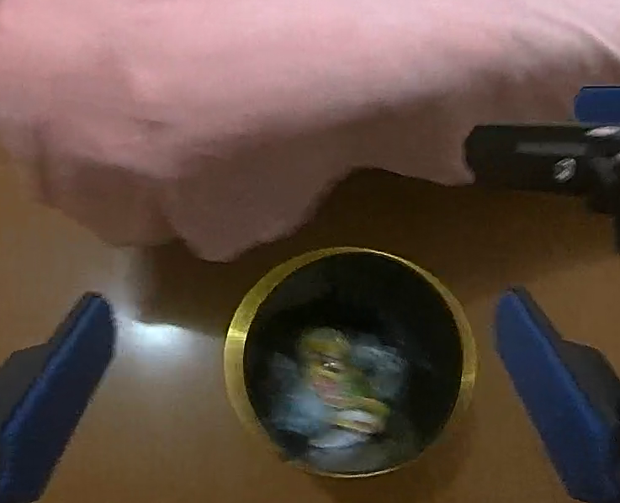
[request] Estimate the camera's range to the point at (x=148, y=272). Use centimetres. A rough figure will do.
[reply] 76 centimetres.
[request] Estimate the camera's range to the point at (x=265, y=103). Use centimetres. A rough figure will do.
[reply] 40 centimetres.
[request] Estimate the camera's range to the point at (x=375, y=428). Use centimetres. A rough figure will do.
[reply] 66 centimetres.
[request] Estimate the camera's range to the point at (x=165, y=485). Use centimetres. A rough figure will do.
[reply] 66 centimetres.
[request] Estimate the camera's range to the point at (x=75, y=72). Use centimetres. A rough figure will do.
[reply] 39 centimetres.
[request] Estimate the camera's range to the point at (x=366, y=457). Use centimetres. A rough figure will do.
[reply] 63 centimetres.
